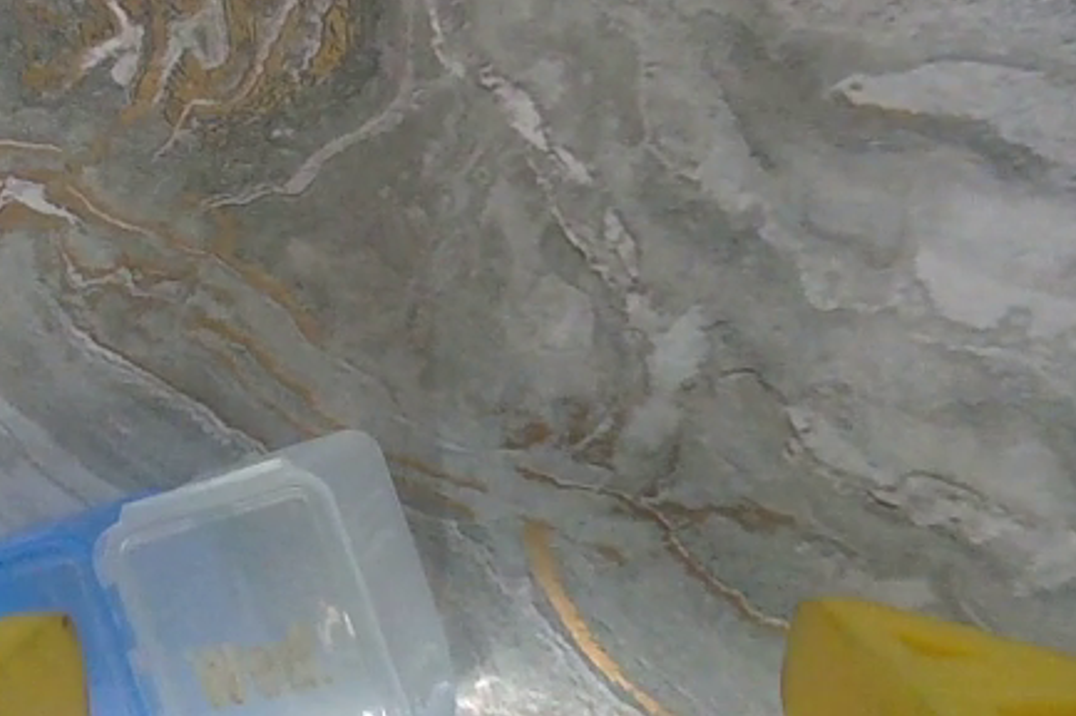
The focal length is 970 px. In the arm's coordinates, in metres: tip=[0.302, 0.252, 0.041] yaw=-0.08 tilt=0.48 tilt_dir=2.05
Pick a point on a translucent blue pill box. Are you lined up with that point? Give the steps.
Translucent blue pill box: at (252, 607)
Where the gripper would land: (488, 568)
Gap right in the picture ≈ -0.019 m
Gap up in the picture ≈ 0.002 m
Picture right, in the arm's axes = (cos(yaw), sin(yaw)) = (cos(-0.08), sin(-0.08)) = (0.997, -0.080)
Picture up, in the arm's axes = (-sin(yaw), cos(yaw)) = (0.080, 0.997)
Move = gap right · picture right + gap up · picture up = -0.019 · (0.997, -0.080) + 0.002 · (0.080, 0.997) = (-0.019, 0.004) m
New position = tip + move = (0.302, 0.252) + (-0.019, 0.004) = (0.283, 0.256) m
Length of the move = √((-0.019)² + 0.004²) = 0.019 m
Lined up (within 0.02 m)? 0.019 < 0.02, so yes
